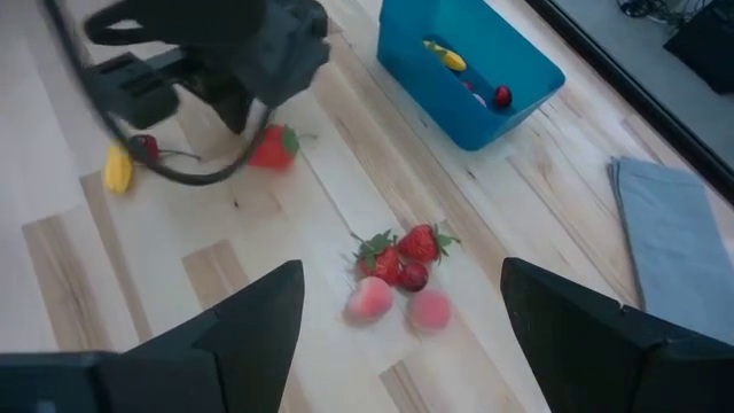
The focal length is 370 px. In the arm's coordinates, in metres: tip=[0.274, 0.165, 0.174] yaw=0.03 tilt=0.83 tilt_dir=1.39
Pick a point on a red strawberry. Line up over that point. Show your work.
Red strawberry: pixel (421, 246)
Spot straight below the gripper: (323, 342)
Offset right in the picture ~ 0.075 m
Offset up in the picture ~ 0.076 m
Picture right, in the arm's axes = (cos(yaw), sin(yaw)) = (cos(0.03), sin(0.03)) = (1.000, 0.030)
Picture up, in the arm's axes = (-sin(yaw), cos(yaw)) = (-0.030, 1.000)
Move = offset right * picture right + offset up * picture up = 0.075 * (1.000, 0.030) + 0.076 * (-0.030, 1.000) = (0.073, 0.078) m
Goal = tip + move = (0.274, 0.165) + (0.073, 0.078) = (0.347, 0.243) m
Distance to move = sqrt(0.073**2 + 0.078**2) = 0.107 m
Lined up before the move (within 0.02 m)? 0.107 >= 0.02, so no
